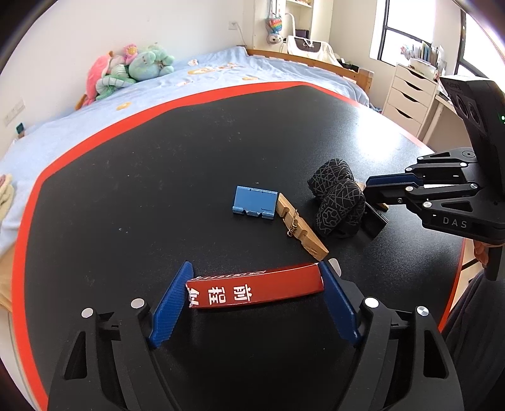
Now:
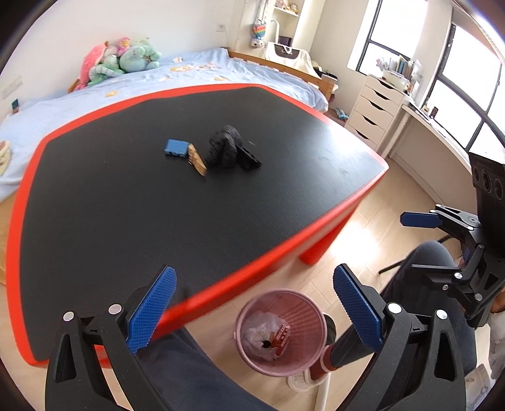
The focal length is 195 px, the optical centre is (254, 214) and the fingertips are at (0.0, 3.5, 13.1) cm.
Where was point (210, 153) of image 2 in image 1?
[325, 217]
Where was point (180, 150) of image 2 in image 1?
[263, 209]
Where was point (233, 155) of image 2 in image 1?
[360, 217]
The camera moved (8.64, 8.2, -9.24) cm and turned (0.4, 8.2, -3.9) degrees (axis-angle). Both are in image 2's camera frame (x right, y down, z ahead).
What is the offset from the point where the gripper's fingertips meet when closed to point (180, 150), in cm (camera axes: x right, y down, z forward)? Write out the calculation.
Same point in image 1: (263, 209)
Lens distortion: too large to triangulate
Depth by eye ≈ 23.9 cm
Right of the camera ≈ -10.1 cm
Down from the camera ≈ -8.5 cm
From the fingertips = (right, down, depth) − fingertips = (-10.1, -8.5, 23.9) − (0.0, 3.5, 13.1) = (-10.1, -12.0, 10.8) cm
Between the fingers? no
